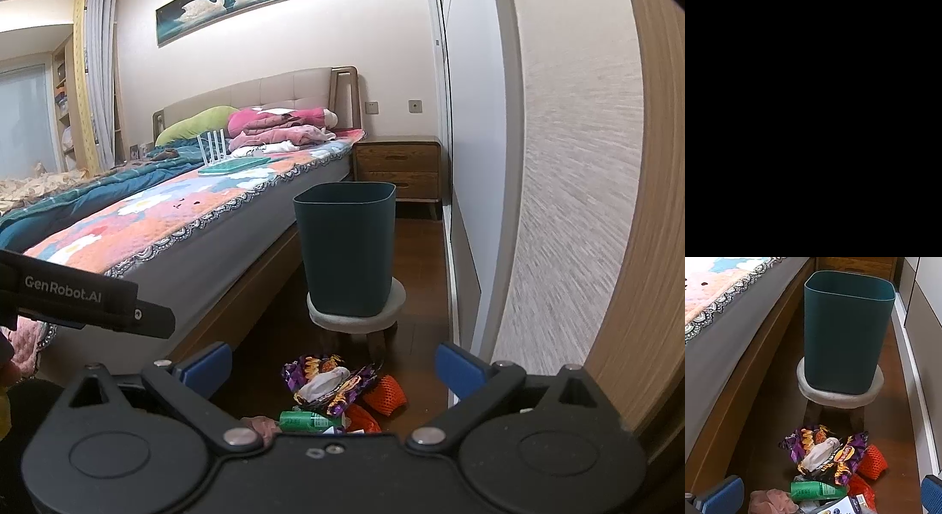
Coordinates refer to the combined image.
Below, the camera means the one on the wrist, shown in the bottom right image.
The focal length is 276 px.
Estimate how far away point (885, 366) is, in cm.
114.0
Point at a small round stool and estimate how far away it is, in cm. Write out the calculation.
Location: (840, 399)
Opposite edges: (800, 391), (874, 399)
Apparent size = √((874 - 800)² + (399 - 391)²) = 74 px
Actual size ≈ 22.5 cm
Distance from the camera = focal length · actual size / apparent size = 276 · 22.5 / 74 = 83.9 cm
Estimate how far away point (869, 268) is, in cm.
156.3
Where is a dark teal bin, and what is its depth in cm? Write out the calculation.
Location: (849, 332)
Opposite edges: (804, 326), (883, 338)
Apparent size = √((883 - 804)² + (338 - 326)²) = 80 px
Actual size ≈ 21.0 cm
Distance from the camera = focal length · actual size / apparent size = 276 · 21.0 / 80 = 72.5 cm
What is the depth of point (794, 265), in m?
1.004
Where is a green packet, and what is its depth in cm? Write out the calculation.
Location: (815, 491)
Opposite edges: (790, 491), (846, 488)
Apparent size = √((846 - 790)² + (491 - 488)²) = 56 px
Actual size ≈ 13.6 cm
Distance from the camera = focal length · actual size / apparent size = 276 · 13.6 / 56 = 67.0 cm
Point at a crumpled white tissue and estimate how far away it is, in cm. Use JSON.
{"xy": [821, 454], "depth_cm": 70.4}
